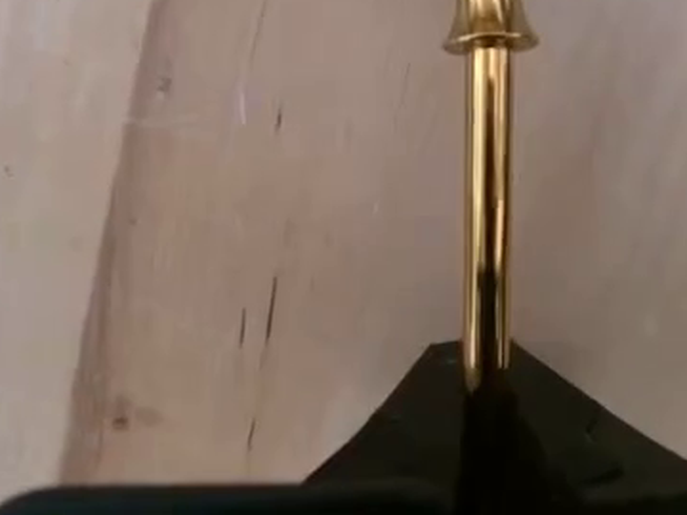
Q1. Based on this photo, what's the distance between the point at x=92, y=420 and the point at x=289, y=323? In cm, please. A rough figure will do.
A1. 4

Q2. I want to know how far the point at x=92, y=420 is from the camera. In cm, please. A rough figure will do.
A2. 12

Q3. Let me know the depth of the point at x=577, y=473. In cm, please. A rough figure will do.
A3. 6

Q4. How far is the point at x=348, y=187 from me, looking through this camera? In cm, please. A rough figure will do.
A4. 10

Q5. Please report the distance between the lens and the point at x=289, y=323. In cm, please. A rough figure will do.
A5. 11

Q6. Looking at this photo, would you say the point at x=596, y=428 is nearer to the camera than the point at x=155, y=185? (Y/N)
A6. Y

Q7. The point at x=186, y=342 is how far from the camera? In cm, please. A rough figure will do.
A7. 11

